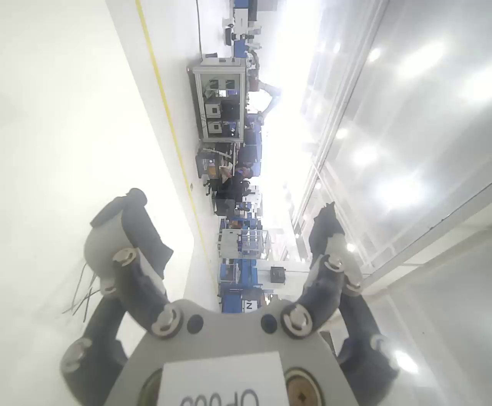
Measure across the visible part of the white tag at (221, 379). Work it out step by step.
Real span ≈ 3.8 cm
Edge pixels: (162, 379), (284, 379)
Span in pixels = 284 − 162 = 122 px
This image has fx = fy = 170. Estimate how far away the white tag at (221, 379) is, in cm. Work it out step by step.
Depth = focal length × real span ÷ span in pixels = 170 × 3.8 ÷ 122 = 5.3 cm
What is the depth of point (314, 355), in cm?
6.1
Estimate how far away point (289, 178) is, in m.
6.616
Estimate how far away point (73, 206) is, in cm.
27.8
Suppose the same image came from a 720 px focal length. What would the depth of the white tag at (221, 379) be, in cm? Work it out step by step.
Depth = focal length × real span ÷ span in pixels = 720 × 3.8 ÷ 122 = 22.4 cm
